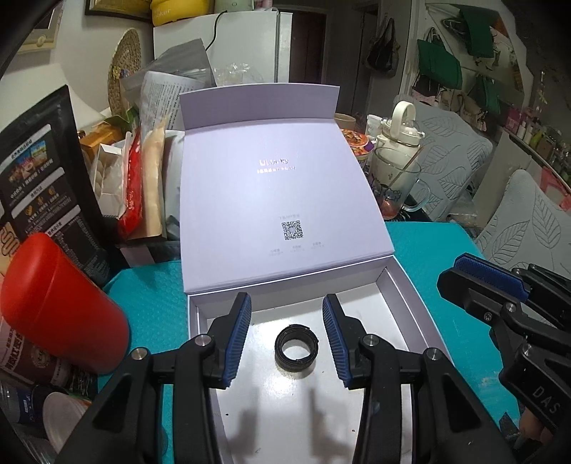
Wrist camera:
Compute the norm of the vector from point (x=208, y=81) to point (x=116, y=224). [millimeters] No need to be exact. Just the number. 285
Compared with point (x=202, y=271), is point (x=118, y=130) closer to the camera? No.
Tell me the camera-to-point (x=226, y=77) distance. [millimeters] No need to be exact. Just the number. 404
